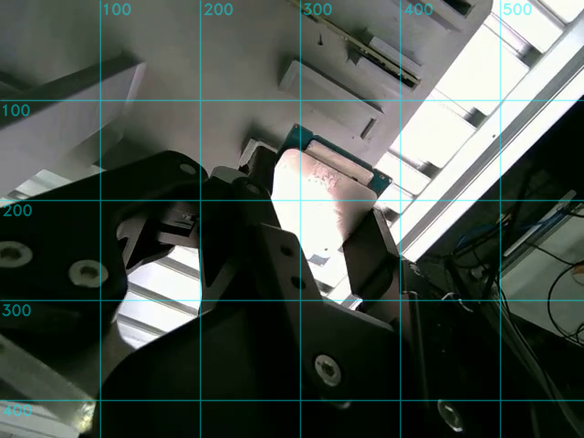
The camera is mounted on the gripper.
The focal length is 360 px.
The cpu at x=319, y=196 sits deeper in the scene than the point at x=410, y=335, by 2.3 inches.
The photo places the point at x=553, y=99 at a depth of 8.0 inches.
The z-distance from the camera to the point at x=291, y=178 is 5.5 inches.
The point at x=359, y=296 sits 5.3 inches from the camera.
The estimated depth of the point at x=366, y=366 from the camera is 2.9 inches.
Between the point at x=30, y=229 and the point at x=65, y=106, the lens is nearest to the point at x=30, y=229.
